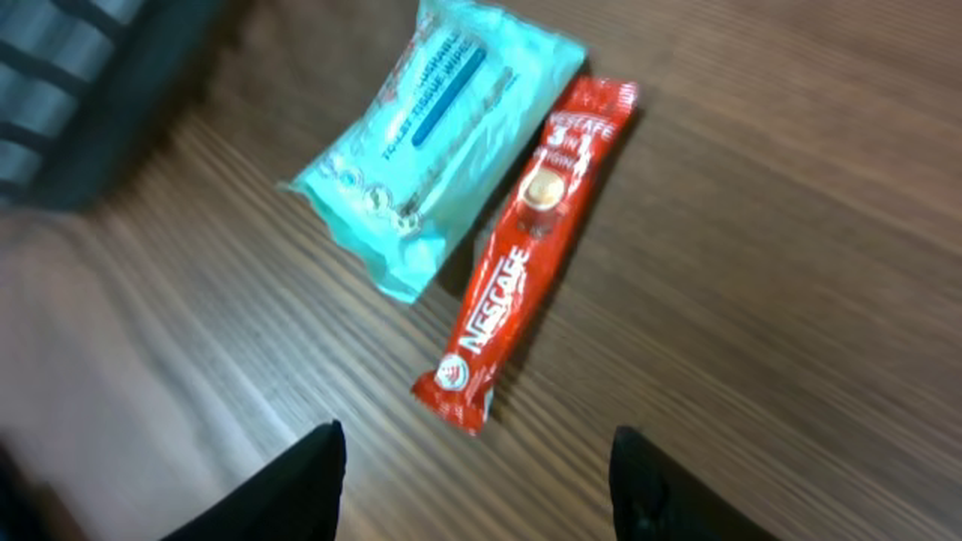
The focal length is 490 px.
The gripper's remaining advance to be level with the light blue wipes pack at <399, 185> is 12.0 centimeters.
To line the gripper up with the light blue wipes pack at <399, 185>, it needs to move 3.2 centimeters left.
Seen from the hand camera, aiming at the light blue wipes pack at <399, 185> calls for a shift up.
